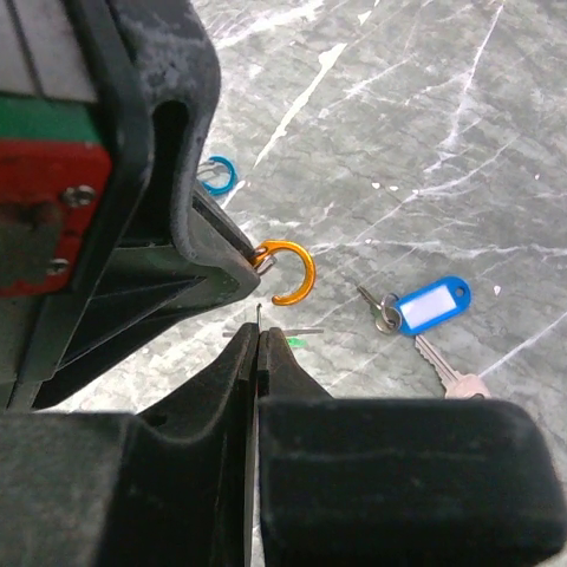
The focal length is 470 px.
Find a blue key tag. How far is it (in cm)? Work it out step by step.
Position in the image: (444, 298)
Endpoints: (402, 319), (469, 287)
Apparent size = √((469 - 402)² + (319 - 287)²) = 74 px
True size ≈ 4.4 cm
Depth = focal length · true size / apparent size = 470 · 4.4 / 74 = 27.9 cm
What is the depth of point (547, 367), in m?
0.259
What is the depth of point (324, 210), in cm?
28.0
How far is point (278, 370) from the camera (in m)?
0.106
